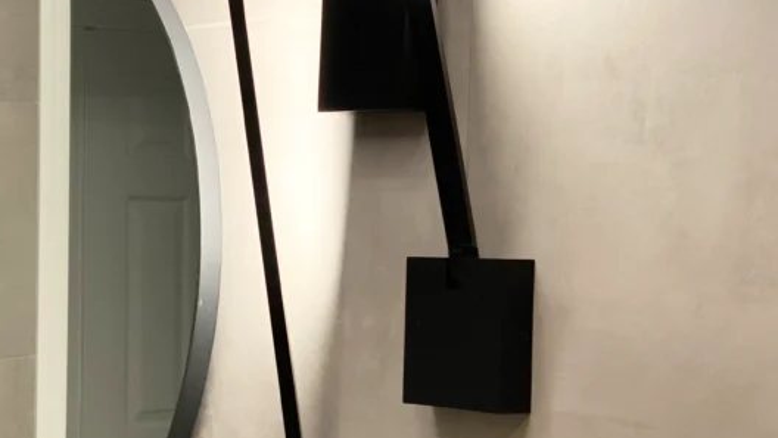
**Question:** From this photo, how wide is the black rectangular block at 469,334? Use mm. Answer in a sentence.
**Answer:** From the image, the width of the black rectangular block at 469,334 is estimated at 118 millimeters.

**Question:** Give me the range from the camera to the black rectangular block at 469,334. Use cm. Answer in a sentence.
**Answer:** Seen from the camera, the black rectangular block at 469,334 lies at a depth of 164.9 centimeters.

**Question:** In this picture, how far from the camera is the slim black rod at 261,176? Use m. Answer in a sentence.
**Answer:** The camera sees the slim black rod at 261,176 at a depth of 1.773 meters.

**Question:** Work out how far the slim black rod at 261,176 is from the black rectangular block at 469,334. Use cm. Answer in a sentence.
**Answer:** distance from the slim black rod at 261,176 to the black rectangular block at 469,334 is roughly 24.4 centimeters

